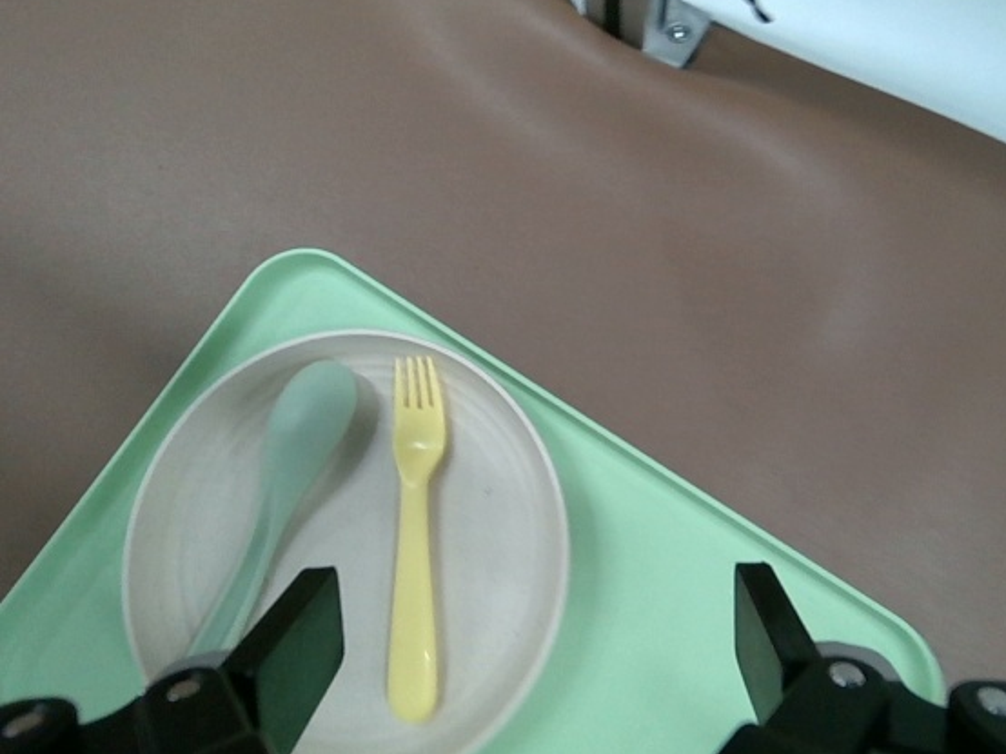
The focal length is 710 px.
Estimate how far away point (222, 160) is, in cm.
38.2
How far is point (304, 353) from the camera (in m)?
0.325
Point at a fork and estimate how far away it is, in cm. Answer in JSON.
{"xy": [418, 536], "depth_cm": 31.9}
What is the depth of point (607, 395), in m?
0.342
